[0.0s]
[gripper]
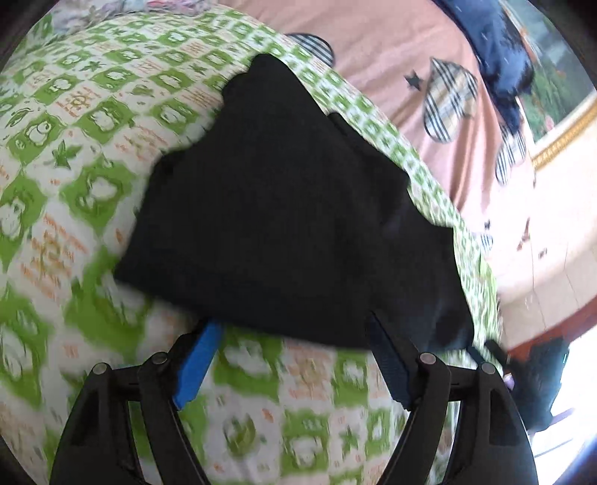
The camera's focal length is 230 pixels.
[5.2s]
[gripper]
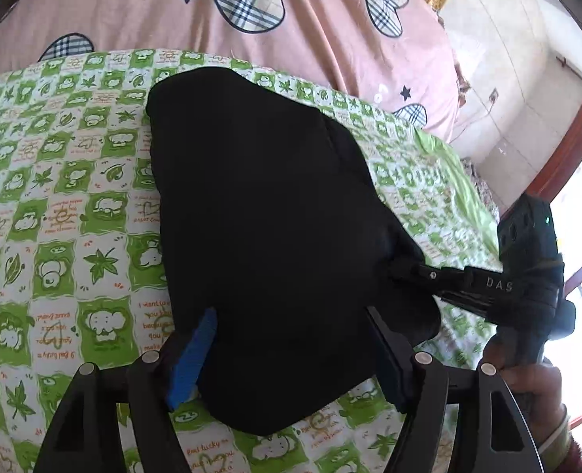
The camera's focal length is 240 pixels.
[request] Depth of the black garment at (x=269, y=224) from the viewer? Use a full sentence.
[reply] Judging by eye, the black garment at (x=269, y=224) is 15.5 cm from the camera.
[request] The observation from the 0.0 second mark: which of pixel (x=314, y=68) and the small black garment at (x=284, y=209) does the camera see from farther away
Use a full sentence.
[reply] Depth comparison of pixel (x=314, y=68) and the small black garment at (x=284, y=209): the farther is pixel (x=314, y=68).
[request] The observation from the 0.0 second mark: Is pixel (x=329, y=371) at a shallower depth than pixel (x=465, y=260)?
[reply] Yes.
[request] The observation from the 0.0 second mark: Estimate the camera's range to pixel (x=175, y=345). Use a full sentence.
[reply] The range from the camera to pixel (x=175, y=345) is 7.6 cm.
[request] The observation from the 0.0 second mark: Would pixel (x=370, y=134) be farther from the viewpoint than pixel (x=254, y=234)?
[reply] Yes.
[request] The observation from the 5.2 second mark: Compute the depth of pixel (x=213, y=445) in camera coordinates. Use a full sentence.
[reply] In camera coordinates, pixel (x=213, y=445) has a depth of 9.5 cm.
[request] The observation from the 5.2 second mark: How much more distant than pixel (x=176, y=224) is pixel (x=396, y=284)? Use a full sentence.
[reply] Measured from the camera, pixel (x=396, y=284) sits behind pixel (x=176, y=224) by 4.4 cm.
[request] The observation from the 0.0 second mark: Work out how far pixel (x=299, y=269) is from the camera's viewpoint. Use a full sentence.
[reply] The distance between the lens and pixel (x=299, y=269) is 14.1 cm.
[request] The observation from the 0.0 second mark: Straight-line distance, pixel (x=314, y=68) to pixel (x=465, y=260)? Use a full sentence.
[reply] In the real scene, pixel (x=314, y=68) and pixel (x=465, y=260) are separated by 59.8 cm, point to point.
